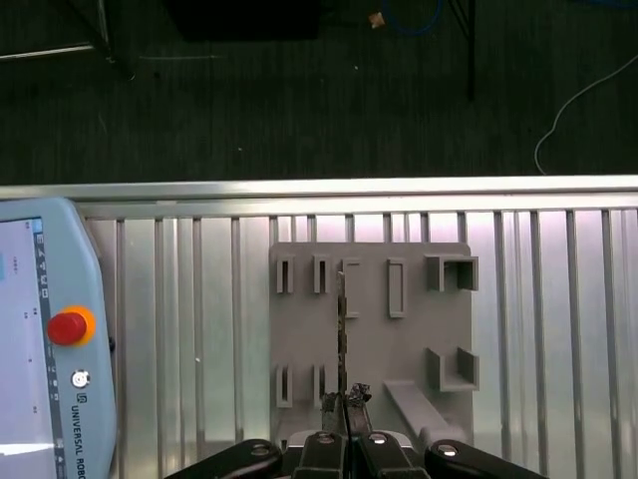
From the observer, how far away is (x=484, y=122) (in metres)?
1.247

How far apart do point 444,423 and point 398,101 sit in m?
1.125

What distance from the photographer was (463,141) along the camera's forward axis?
1.239 metres

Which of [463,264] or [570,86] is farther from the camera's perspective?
[570,86]

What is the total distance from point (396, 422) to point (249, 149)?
3.219 feet

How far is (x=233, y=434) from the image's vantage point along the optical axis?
1.323 feet

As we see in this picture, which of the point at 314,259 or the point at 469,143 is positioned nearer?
the point at 314,259

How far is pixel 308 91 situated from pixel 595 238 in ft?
3.233

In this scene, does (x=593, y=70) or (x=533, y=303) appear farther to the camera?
(x=593, y=70)

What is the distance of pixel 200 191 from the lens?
408 millimetres

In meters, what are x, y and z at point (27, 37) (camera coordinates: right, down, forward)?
(-0.910, -0.650, 1.227)

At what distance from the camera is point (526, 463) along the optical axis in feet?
1.352

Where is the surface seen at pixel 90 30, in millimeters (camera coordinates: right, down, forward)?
(-590, -556, 1013)

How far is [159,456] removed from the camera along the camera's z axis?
40.0 cm

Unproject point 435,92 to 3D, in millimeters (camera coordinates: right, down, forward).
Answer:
(371, -482, 1242)

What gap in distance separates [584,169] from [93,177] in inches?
61.07

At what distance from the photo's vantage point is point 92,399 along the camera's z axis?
36.2 cm

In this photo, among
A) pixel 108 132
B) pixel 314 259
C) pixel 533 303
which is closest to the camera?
pixel 314 259

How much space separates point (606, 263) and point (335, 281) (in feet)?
0.969

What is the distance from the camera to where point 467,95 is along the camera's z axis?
1.247m

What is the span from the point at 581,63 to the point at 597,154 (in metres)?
0.304

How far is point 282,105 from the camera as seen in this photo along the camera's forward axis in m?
1.219

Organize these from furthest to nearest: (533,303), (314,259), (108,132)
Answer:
1. (108,132)
2. (533,303)
3. (314,259)
